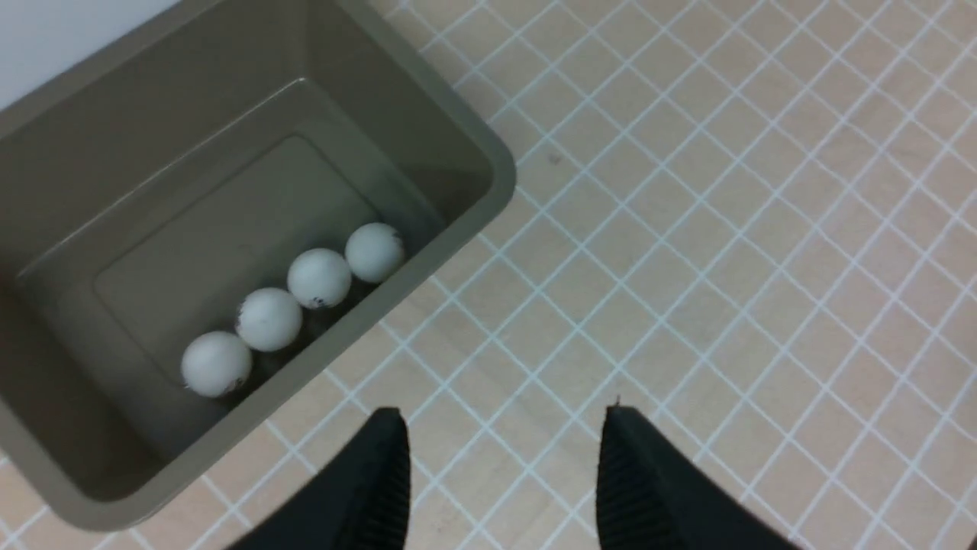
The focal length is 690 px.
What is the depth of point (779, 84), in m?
0.57
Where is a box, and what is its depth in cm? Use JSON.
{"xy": [153, 114], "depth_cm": 44.0}
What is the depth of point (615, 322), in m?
0.49
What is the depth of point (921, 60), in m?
0.60
